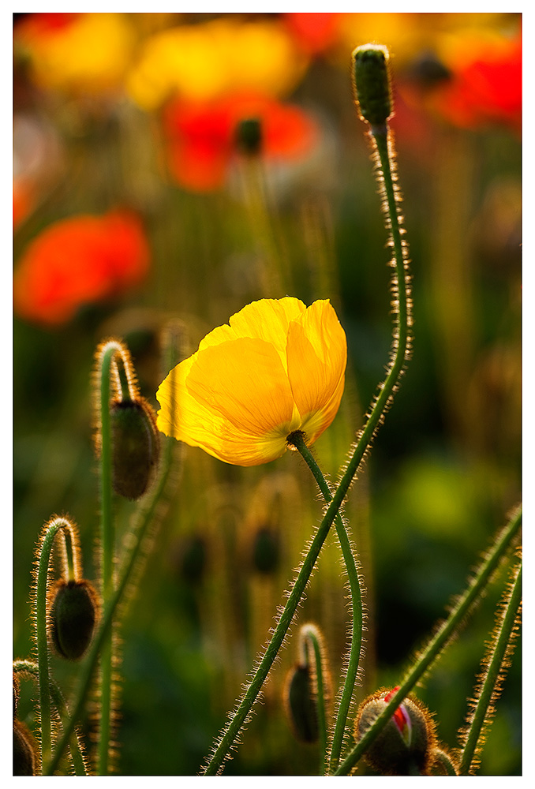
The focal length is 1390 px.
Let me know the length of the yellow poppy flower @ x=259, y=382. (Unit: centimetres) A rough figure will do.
Around 7cm
